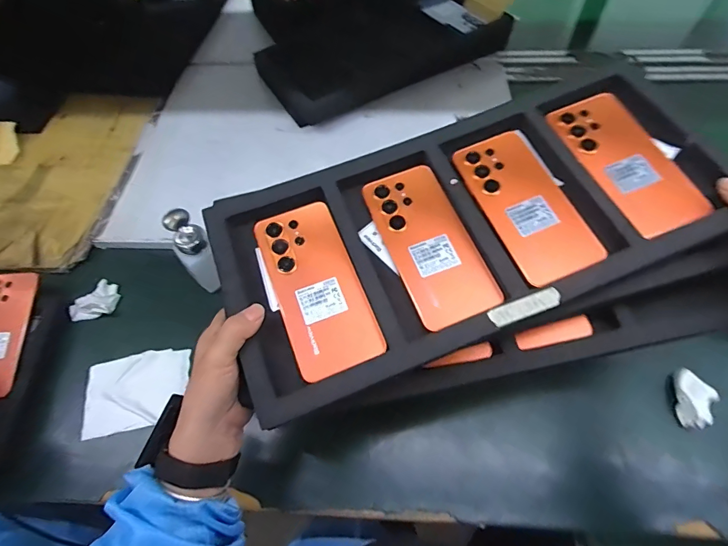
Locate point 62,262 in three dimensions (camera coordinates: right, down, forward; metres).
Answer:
(-0.450, -0.016, 0.611)

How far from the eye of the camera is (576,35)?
1288 mm

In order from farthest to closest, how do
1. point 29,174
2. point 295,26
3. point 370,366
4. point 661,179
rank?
1. point 295,26
2. point 29,174
3. point 661,179
4. point 370,366

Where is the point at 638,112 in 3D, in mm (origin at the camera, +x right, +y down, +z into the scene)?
(287, -167, 425)

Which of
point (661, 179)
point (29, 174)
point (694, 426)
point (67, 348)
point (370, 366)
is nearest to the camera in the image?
point (370, 366)

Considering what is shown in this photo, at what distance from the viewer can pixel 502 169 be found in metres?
0.421

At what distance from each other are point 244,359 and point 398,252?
171 mm

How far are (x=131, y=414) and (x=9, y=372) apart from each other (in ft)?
0.535

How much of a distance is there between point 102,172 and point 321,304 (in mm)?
553

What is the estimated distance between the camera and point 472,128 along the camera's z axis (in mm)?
439

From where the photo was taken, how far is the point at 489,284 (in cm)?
37.0

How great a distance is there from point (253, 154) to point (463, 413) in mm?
561

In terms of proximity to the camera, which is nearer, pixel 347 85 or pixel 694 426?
pixel 694 426

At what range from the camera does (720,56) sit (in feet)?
2.840

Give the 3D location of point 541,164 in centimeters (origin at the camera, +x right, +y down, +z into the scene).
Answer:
(18.4, -11.2, 42.3)

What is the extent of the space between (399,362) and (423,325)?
4.1cm

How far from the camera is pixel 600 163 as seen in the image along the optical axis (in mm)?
409

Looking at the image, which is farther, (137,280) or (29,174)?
(29,174)

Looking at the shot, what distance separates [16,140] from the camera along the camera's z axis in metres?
0.744

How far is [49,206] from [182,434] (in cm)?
53.0

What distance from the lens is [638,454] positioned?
1.624 feet

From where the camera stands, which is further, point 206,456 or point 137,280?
point 137,280

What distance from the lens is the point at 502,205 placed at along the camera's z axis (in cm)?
40.3
